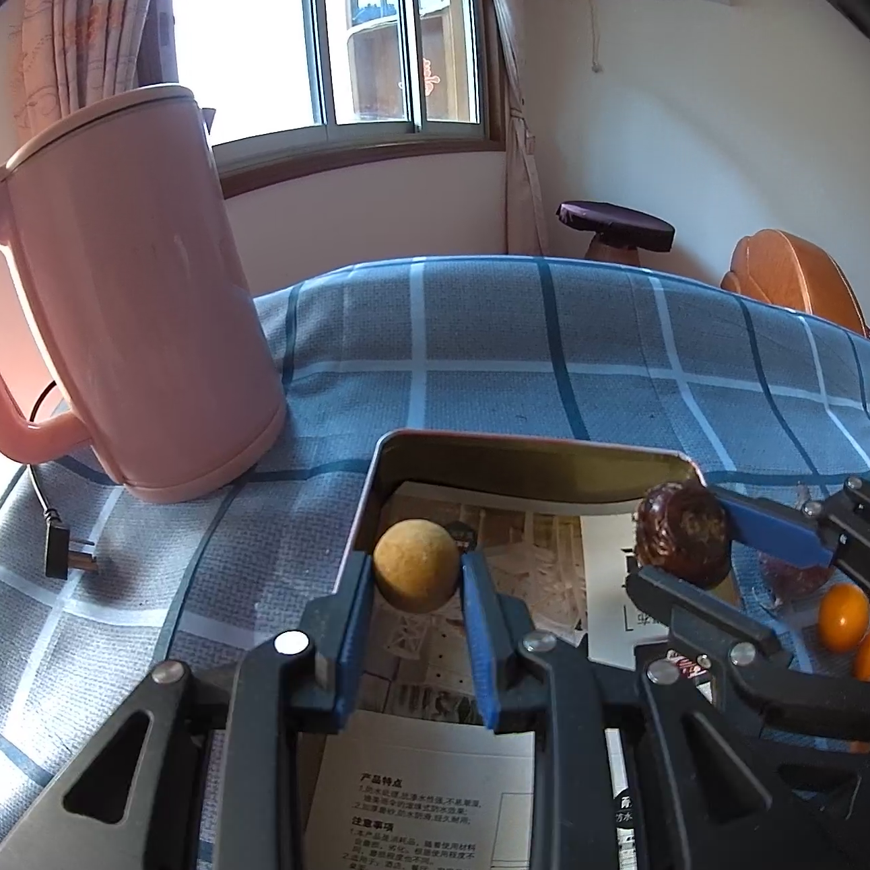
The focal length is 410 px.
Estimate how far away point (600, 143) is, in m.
1.604
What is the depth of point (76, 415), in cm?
17.5
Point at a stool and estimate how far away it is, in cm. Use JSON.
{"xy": [620, 232], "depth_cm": 150.6}
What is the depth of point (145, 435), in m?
0.192
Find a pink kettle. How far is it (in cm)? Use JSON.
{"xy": [108, 211], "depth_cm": 11.8}
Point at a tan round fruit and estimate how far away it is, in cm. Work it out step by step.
Position in the image: (418, 560)
Opposite edges: (416, 519), (416, 612)
Size in pixels = 612 − 519 = 93 px
True size ≈ 2.6 cm
Distance = focal length × true size / size in pixels = 410 × 2.6 / 93 = 11.5 cm
